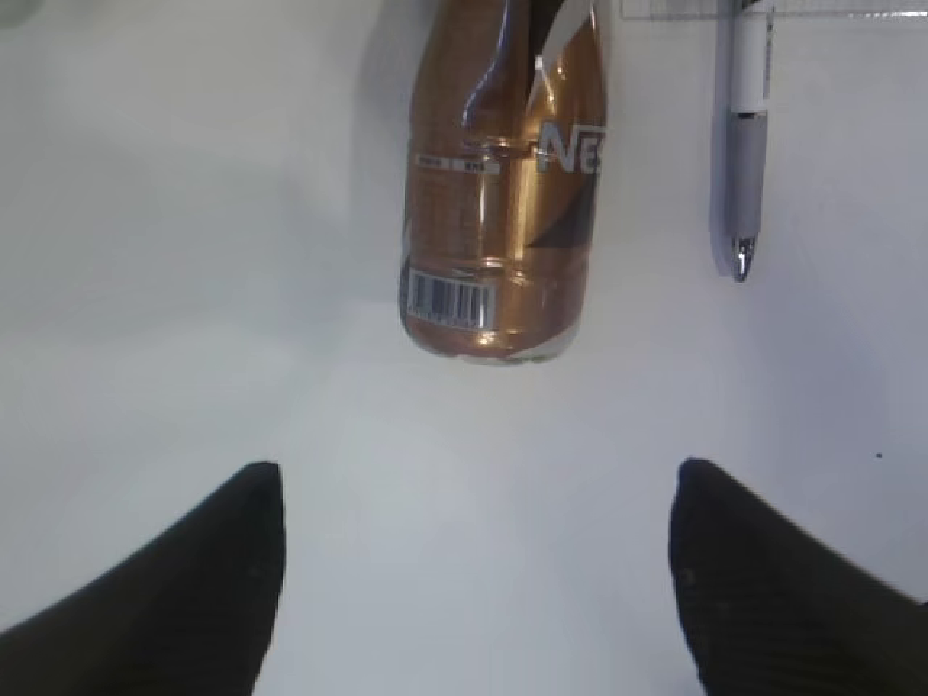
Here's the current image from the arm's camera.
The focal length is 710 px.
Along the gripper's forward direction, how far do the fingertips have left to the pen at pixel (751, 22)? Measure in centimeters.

14

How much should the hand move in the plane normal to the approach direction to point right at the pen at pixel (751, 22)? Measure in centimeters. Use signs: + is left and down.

(-8, -8)

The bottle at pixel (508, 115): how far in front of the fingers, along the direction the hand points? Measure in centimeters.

9

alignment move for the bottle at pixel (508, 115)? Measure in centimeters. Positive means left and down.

(-1, -6)

